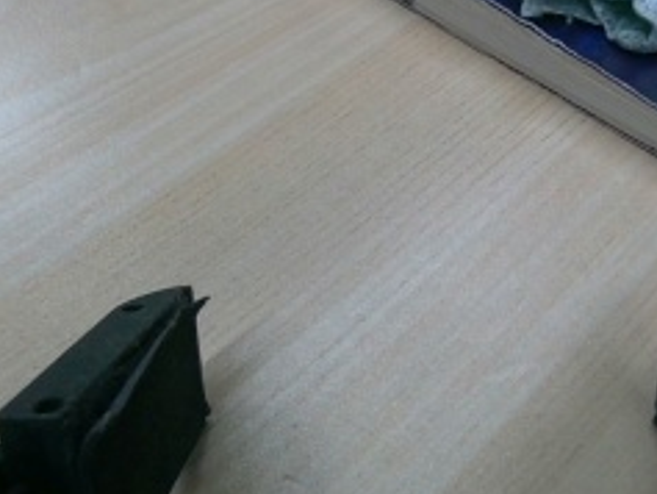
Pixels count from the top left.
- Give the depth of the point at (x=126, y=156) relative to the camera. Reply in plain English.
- From the lens, the point at (x=126, y=156) is about 5.3 inches away.
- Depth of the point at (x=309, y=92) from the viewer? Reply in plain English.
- Measured from the camera, the point at (x=309, y=92) is 5.6 inches away.
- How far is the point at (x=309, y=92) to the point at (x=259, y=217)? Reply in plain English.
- A string stretched from the point at (x=309, y=92) to the point at (x=259, y=217) would measure 1.4 inches.
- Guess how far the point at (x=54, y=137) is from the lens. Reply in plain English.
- The camera sees the point at (x=54, y=137) at a depth of 5.5 inches.
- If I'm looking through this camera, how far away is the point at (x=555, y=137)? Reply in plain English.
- Judging by eye, the point at (x=555, y=137) is 5.1 inches from the camera.
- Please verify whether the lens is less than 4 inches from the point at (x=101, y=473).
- yep
